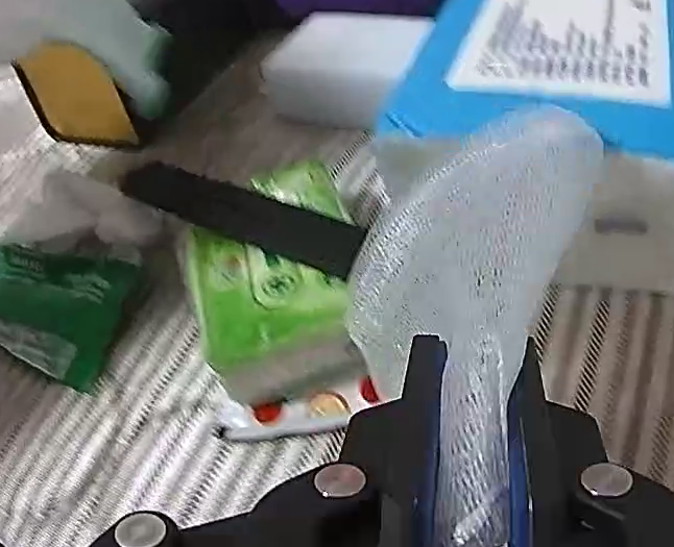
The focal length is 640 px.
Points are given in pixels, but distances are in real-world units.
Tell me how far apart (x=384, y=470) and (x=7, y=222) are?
0.276m

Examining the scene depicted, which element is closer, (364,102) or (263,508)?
(263,508)

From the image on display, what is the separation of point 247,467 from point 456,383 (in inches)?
3.91

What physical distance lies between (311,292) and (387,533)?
0.366ft

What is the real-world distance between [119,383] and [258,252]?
70 millimetres

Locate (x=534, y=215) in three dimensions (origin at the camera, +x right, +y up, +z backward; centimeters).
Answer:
(3.1, 0.9, -9.8)

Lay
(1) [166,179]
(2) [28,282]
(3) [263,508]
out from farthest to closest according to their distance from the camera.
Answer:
(2) [28,282] > (1) [166,179] > (3) [263,508]

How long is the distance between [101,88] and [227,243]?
0.130m

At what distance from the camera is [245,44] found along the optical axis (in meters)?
0.350

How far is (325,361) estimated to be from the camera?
18.5 cm

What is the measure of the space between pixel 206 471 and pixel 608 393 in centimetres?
11.9

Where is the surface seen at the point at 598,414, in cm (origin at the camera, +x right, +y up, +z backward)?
(7.0, -4.0, -16.4)

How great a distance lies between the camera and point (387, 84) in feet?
0.811

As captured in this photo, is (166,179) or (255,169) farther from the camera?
(255,169)

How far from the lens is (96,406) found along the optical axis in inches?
8.27

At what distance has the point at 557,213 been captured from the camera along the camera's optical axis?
0.097m

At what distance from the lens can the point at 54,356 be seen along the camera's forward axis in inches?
8.77

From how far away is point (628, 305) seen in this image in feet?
0.598

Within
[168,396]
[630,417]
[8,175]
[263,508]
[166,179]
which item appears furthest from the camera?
[8,175]

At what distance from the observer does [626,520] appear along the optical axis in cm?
7.0

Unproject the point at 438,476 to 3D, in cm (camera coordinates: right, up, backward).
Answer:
(1.5, -3.2, -9.7)

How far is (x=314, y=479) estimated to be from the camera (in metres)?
0.085

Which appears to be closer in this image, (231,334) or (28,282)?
(231,334)
